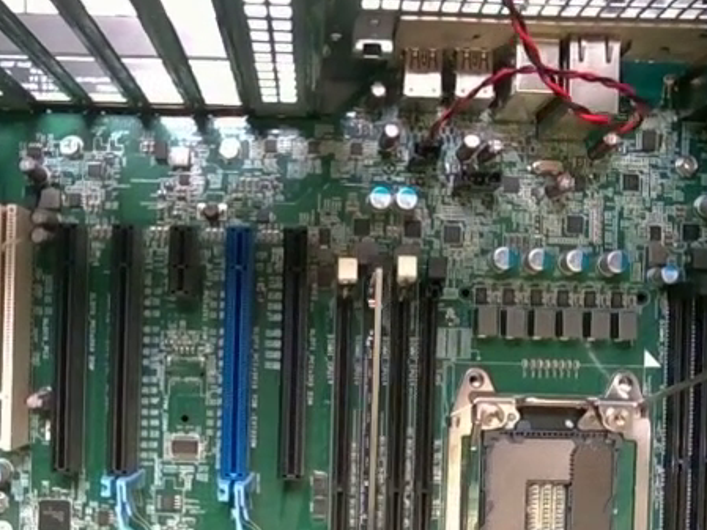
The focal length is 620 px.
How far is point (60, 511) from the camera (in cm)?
22.8
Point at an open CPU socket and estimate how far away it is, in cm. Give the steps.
Position in the image: (550, 491)
Edge pixels: (443, 507), (646, 514)
Apparent span = sqrt((646 - 443)**2 + (514 - 507)**2) = 203 px
Physical span ~ 7.7 cm
Distance from the camera = focal length * physical span / apparent span = 620 * 7.7 / 203 = 23.5 cm
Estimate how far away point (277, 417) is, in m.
0.230
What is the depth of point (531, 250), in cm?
22.4
